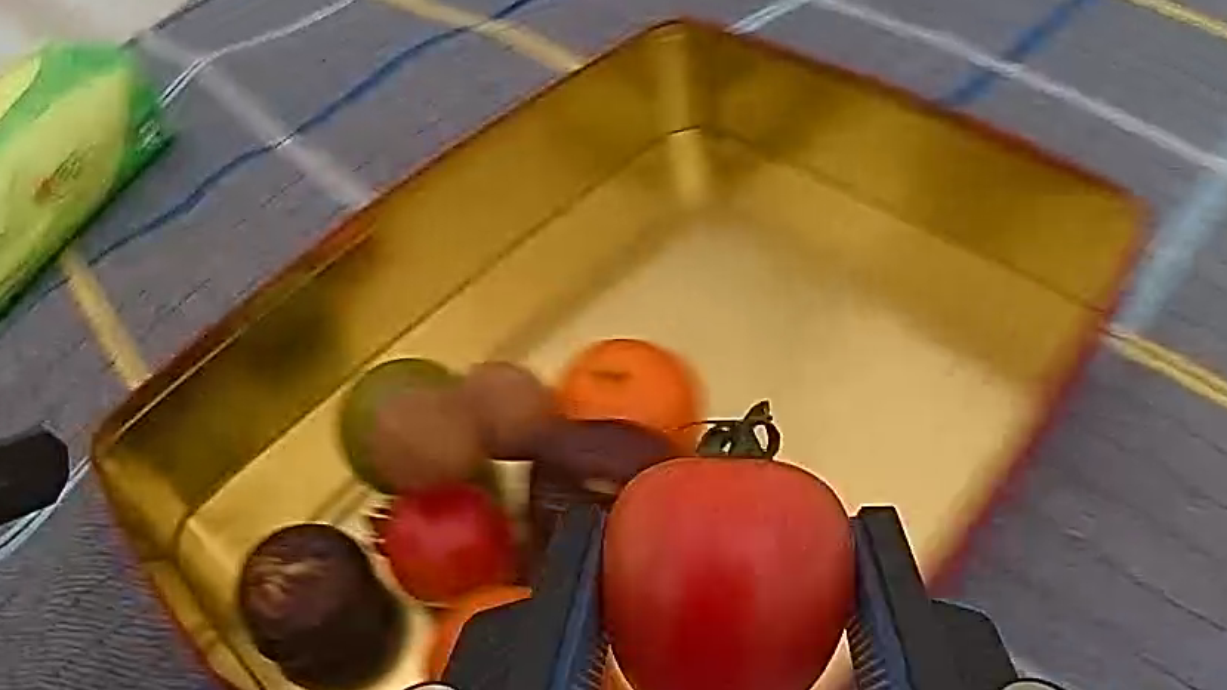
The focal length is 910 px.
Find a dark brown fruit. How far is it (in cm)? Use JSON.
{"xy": [316, 607], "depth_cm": 18.7}
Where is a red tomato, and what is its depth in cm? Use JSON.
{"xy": [447, 541], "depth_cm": 19.4}
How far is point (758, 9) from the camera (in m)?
0.401
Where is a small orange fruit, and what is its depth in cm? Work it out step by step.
Location: (637, 381)
Opposite edges: (567, 368), (700, 405)
Size in pixels = √((700 - 567)² + (405 - 368)²) = 138 px
Real size ≈ 3.4 cm
Depth = focal length · real size / size in pixels = 910 · 3.4 / 138 = 22.4 cm
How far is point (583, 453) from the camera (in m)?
0.193
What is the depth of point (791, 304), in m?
0.273
